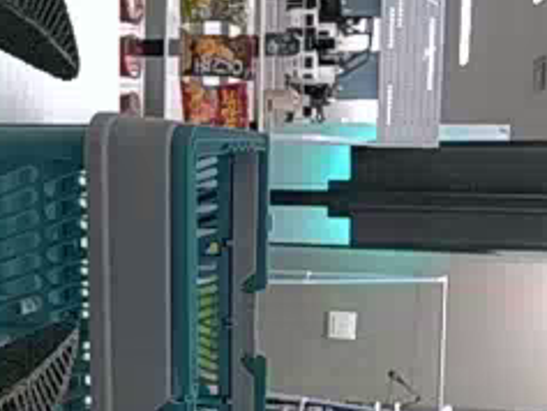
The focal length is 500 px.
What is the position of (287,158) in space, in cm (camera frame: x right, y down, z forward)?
(6.2, -21.0, 221.8)

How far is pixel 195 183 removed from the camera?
27.7 centimetres

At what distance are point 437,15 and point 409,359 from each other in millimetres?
1484

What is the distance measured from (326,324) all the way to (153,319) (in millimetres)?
2114

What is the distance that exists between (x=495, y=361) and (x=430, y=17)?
152.6 cm

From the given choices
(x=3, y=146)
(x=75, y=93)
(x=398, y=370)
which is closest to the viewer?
(x=3, y=146)

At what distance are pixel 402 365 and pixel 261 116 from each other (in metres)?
1.43

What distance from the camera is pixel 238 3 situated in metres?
1.56

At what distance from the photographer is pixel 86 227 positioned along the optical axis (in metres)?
0.28

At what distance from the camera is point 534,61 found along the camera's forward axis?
3.88 m

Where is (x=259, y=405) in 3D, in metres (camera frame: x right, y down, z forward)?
(-0.016, 0.236, 0.593)

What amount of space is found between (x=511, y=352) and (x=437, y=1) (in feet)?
5.06

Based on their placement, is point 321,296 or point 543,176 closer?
point 543,176

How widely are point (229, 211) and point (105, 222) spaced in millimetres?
296

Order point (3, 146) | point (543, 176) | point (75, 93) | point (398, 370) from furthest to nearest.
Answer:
point (398, 370) > point (543, 176) > point (75, 93) > point (3, 146)

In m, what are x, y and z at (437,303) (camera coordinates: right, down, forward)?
(0.734, 0.439, 2.239)

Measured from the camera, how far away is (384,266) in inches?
88.35

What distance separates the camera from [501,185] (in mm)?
1452

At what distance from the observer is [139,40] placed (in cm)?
160.8

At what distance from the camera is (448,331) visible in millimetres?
2234

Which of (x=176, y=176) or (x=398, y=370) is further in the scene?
(x=398, y=370)

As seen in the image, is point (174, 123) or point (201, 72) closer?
point (174, 123)

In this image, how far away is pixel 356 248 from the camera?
1.63 metres
